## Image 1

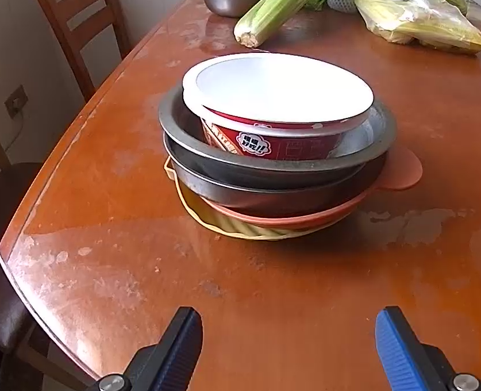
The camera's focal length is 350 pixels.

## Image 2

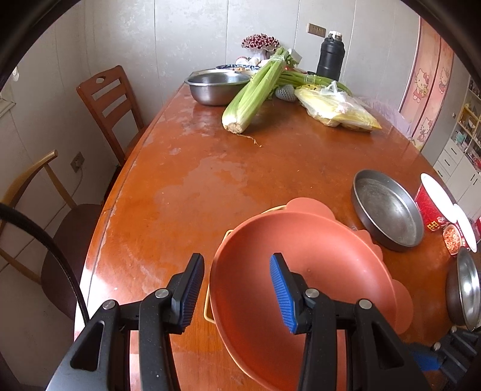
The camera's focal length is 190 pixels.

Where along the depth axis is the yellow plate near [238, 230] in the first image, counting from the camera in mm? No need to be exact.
198 millimetres
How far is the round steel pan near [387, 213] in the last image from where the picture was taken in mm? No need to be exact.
202 millimetres
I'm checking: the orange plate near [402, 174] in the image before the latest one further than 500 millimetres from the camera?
nope
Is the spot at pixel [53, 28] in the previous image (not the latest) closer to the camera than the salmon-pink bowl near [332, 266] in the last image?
nope
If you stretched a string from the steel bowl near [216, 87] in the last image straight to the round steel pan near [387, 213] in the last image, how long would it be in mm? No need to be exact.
393 millimetres
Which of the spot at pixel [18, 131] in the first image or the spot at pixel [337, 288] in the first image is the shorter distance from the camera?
the spot at pixel [337, 288] in the first image
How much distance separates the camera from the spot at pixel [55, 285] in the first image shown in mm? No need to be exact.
211 millimetres
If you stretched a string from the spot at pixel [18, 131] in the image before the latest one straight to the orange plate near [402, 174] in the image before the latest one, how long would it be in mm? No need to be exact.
1249 millimetres
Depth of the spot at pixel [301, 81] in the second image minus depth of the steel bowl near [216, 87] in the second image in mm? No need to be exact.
80 millimetres
